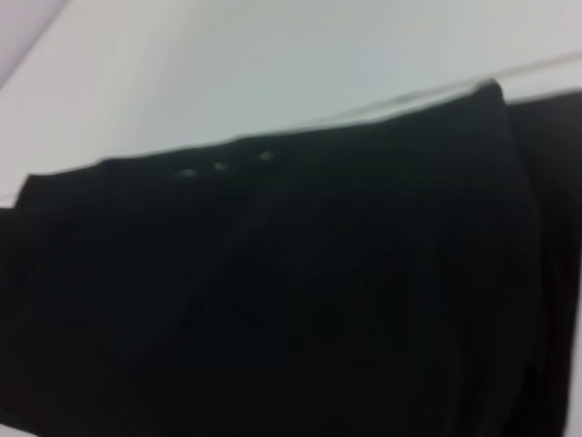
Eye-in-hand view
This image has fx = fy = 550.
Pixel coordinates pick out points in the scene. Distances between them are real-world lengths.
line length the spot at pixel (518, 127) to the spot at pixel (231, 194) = 0.192 m
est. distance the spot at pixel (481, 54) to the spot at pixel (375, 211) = 0.131 m
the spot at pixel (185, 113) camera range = 0.508 m
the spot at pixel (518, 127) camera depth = 0.294 m
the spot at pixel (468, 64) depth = 0.351 m
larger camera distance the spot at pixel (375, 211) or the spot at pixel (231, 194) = the spot at pixel (231, 194)
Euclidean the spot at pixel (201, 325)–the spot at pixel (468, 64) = 0.231 m
